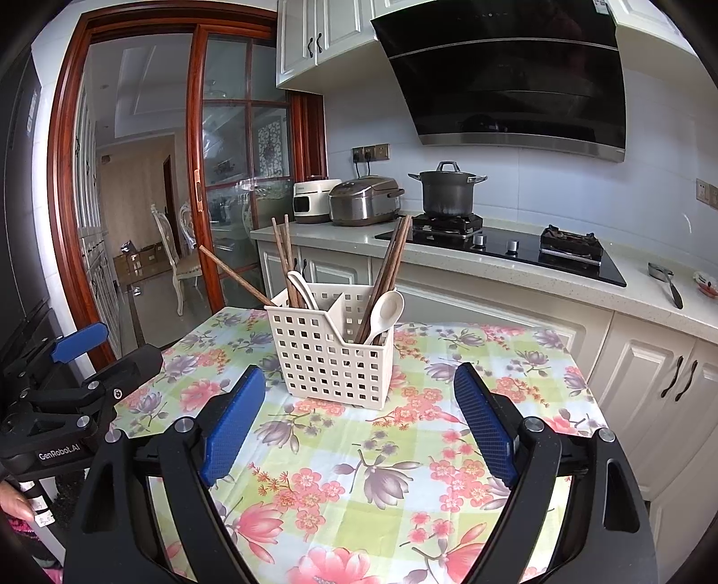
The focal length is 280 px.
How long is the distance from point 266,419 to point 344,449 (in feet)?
0.39

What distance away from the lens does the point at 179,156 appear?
3.68 meters

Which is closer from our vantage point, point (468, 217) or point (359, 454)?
point (359, 454)

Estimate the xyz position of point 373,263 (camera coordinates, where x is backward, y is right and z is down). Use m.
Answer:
(-0.897, 0.047, -0.091)

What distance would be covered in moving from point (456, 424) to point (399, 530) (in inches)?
6.32

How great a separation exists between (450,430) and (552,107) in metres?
1.05

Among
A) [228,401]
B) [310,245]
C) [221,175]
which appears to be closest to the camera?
[228,401]

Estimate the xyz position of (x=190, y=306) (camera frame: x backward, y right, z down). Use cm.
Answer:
(-253.4, -177.3, 14.6)

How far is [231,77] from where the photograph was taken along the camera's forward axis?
3.634 feet

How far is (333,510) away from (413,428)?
0.15 metres

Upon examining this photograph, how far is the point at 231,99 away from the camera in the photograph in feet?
3.82

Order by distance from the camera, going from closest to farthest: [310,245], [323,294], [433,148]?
[323,294] → [310,245] → [433,148]

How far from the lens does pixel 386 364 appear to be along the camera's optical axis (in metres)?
0.33

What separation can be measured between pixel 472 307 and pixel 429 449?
19.84 inches

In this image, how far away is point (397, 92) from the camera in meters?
1.16

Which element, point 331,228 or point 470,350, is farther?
point 331,228

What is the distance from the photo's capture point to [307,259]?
3.699 ft

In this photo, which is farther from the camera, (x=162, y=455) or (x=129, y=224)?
(x=129, y=224)

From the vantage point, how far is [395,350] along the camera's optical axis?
1.568 ft

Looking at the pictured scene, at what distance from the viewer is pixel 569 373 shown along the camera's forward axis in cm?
36.0

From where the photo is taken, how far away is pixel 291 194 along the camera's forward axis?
66.55 inches

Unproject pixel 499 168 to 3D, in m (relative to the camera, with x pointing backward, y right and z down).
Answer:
(-0.999, 0.606, -0.536)

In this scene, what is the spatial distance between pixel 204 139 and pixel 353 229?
0.97 m
